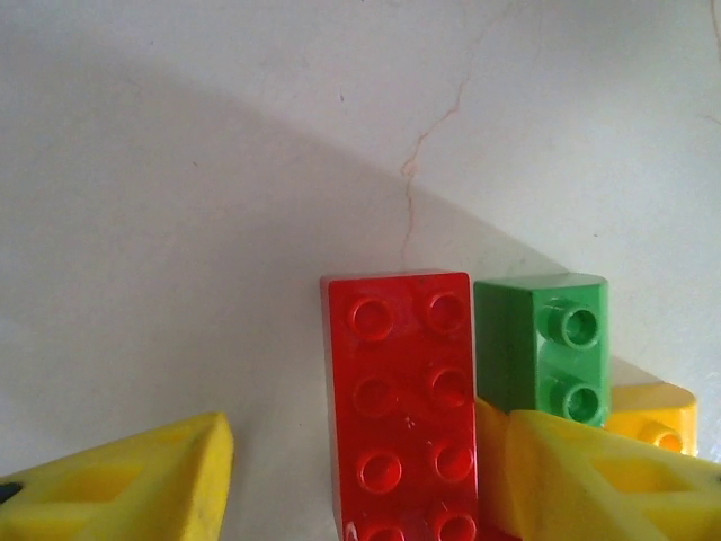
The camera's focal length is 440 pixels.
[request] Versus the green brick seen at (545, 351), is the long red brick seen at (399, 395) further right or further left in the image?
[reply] left
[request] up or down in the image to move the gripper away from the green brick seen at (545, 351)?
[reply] down
